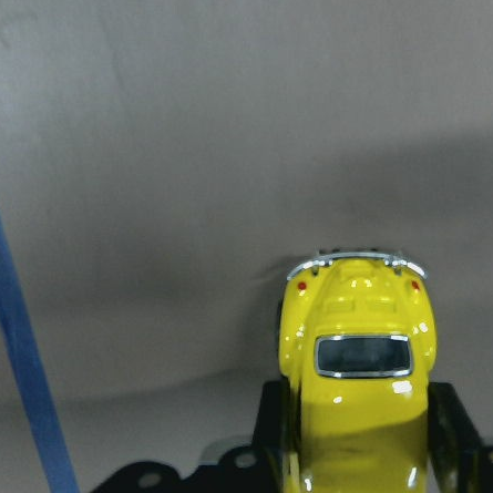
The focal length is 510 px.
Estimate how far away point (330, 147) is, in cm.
15.6
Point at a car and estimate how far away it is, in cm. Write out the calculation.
Pixel: (356, 324)
Edge pixels: (282, 372), (430, 370)
Apparent span = √((430 − 282)² + (372 − 370)²) = 148 px
Physical span ≈ 4.2 cm
Depth = focal length × physical span / apparent span = 510 × 4.2 / 148 = 14.5 cm
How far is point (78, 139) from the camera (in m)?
0.153
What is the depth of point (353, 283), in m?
0.147
